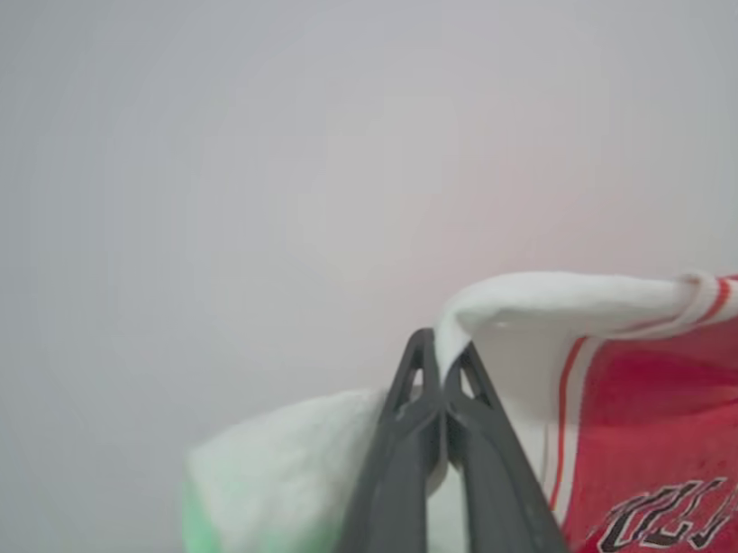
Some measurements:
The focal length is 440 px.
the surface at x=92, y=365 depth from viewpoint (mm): 212
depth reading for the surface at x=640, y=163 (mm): 270
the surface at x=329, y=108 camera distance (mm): 216
